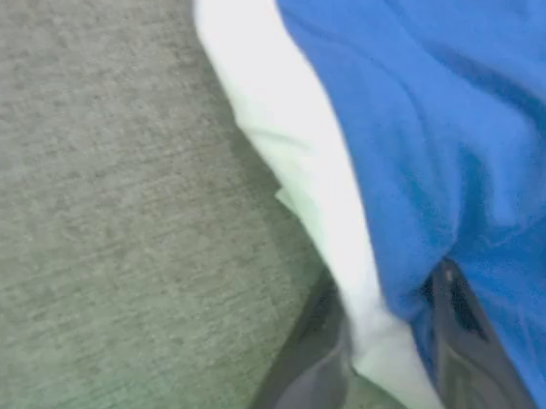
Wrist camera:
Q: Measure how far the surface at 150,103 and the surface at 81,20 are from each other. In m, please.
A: 0.019 m
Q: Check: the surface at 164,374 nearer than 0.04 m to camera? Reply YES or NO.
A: NO
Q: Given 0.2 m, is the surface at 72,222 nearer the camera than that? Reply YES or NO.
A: YES
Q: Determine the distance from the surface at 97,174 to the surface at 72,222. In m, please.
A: 0.009 m
